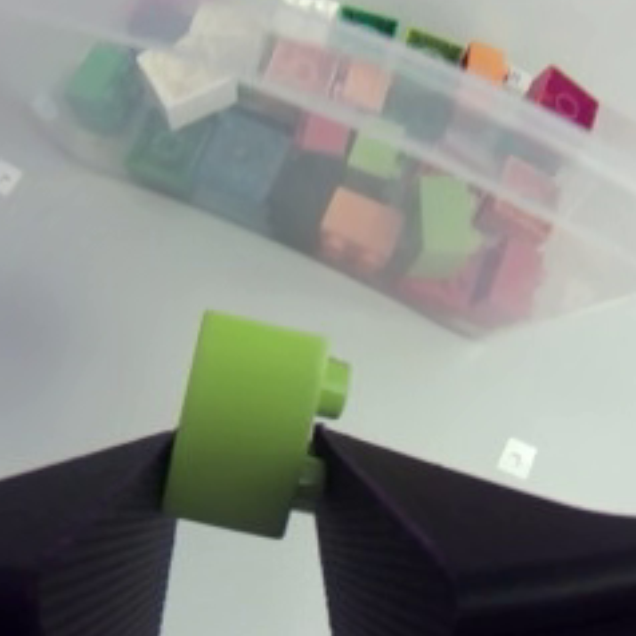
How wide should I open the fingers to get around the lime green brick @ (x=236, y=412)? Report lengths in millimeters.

approx. 18 mm

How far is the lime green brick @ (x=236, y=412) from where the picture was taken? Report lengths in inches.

approx. 3.2 in

